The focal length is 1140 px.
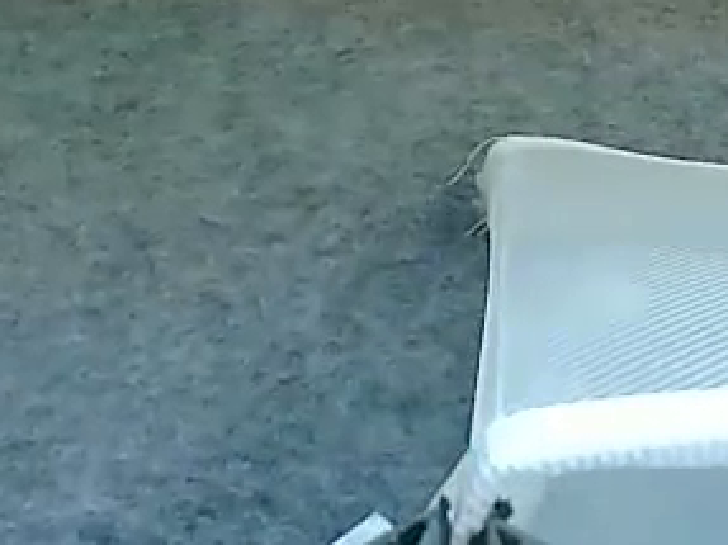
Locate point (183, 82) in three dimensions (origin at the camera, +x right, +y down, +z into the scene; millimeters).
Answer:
(-58, -61, 388)

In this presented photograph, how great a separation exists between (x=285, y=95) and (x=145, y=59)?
51mm

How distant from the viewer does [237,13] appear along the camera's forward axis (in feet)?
1.36

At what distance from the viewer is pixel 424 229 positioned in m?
0.33

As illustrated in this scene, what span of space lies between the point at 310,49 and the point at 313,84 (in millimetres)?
20

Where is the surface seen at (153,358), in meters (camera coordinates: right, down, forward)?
(-0.054, 0.022, 0.302)

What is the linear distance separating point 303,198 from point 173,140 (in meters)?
0.05

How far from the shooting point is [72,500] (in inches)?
10.70

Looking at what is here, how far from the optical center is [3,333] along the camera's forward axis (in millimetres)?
311

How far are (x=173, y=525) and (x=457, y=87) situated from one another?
0.590ft

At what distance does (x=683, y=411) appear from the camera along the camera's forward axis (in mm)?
130

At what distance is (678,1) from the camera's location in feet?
1.34

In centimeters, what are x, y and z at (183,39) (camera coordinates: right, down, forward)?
(-6.0, -7.8, 40.5)

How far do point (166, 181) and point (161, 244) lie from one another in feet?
0.09

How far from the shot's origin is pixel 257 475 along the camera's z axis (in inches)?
10.74

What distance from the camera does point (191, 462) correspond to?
0.28 m

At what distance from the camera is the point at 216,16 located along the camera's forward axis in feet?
1.36
